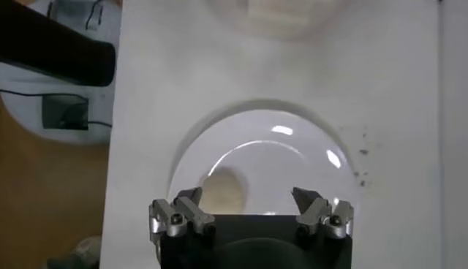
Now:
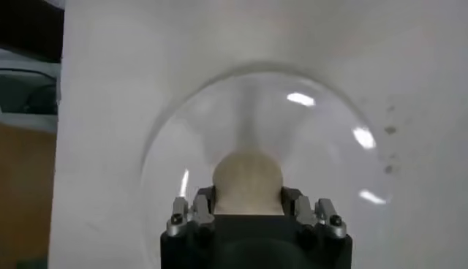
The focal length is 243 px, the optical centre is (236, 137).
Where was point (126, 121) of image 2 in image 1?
[157, 144]
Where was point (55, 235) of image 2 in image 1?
[104, 229]
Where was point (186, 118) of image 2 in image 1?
[203, 143]
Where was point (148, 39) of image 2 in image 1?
[175, 82]
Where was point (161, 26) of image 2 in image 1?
[185, 73]
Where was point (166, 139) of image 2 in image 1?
[188, 158]
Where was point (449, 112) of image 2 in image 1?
[413, 138]
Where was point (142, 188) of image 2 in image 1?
[169, 195]
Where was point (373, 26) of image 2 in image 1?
[349, 70]
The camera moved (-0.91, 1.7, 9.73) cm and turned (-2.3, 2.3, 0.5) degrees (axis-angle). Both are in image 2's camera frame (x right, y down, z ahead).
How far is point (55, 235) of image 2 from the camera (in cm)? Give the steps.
Same point in image 1: (104, 229)
Lens distortion: small
Corrected for the turn = (104, 229) rotated by (2.3, -2.3, -0.5) degrees = (94, 221)
Parallax in x = 94 - 55 = 39 px
Pixels from centre = 94 - 236 = -142 px
Depth = (focal length * move right - pixels from centre * move ahead) / parallax = (243 * (-0.91) - (-142) * 9.73) / 39 = (-221.13 - (-1381.66)) / 39 = 1160.53 / 39 = 29.8 cm
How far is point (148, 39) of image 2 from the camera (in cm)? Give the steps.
Same point in image 1: (175, 82)
Lens distortion: small
Corrected for the turn = (175, 82) rotated by (2.3, -2.3, -0.5) degrees = (163, 72)
Parallax in y = 72 - 39 = 33 px
Pixels from centre = 72 - 137 = -65 px
Depth = (focal length * move down - pixels from centre * move ahead) / parallax = (243 * 1.7 - (-65) * 9.73) / 33 = (413.1 - (-632.45)) / 33 = 1045.55 / 33 = 31.7 cm
